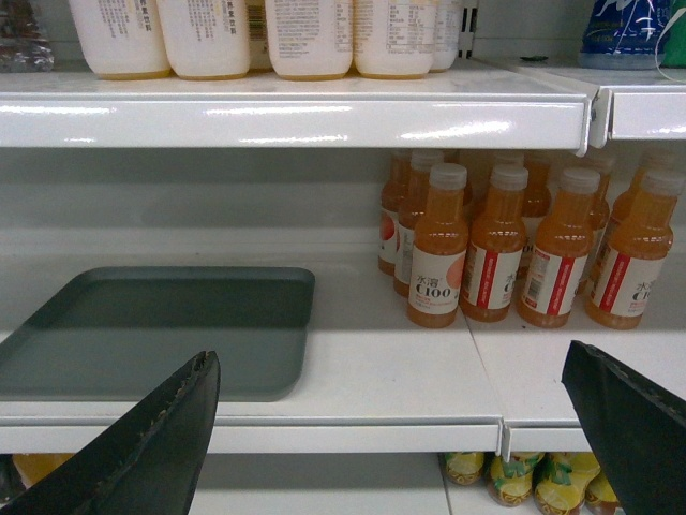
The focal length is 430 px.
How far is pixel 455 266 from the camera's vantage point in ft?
1.65

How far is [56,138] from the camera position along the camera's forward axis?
263 mm

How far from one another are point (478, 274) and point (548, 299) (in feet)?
0.29

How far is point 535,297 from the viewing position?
52.6 cm

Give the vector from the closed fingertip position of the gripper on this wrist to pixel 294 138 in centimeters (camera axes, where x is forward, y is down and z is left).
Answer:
(16.8, -10.3, 4.4)

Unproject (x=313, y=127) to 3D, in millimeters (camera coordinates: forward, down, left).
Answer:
(267, -86, 23)

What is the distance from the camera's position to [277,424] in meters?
0.41

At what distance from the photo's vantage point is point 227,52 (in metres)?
0.32

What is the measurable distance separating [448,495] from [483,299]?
0.32 metres

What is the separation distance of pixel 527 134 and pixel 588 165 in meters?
0.31

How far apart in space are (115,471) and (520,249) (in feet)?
1.64

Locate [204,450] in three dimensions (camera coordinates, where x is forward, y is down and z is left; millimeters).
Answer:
(95, 41, 32)

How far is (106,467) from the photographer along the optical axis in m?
0.07

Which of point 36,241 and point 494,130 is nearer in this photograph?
point 494,130

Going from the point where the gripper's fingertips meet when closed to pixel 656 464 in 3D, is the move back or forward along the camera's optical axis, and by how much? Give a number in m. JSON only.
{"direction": "back", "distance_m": 0.026}

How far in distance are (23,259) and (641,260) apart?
0.87 m

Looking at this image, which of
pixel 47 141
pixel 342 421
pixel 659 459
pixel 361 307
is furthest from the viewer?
pixel 361 307

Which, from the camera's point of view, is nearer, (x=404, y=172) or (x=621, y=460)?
(x=621, y=460)

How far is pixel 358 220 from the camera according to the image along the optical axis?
0.66 m

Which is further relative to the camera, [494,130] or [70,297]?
[70,297]

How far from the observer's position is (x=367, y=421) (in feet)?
1.35

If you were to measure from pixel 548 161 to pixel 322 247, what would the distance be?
34.0cm

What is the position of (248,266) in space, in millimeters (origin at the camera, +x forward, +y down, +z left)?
(643, 1, 153)

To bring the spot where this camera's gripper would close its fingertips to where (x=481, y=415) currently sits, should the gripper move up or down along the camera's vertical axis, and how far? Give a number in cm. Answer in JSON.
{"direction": "down", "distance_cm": 12.2}

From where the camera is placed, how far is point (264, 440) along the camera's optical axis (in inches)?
16.05

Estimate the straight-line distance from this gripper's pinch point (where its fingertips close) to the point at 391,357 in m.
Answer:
0.39

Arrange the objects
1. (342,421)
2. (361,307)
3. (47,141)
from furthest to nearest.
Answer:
1. (361,307)
2. (342,421)
3. (47,141)
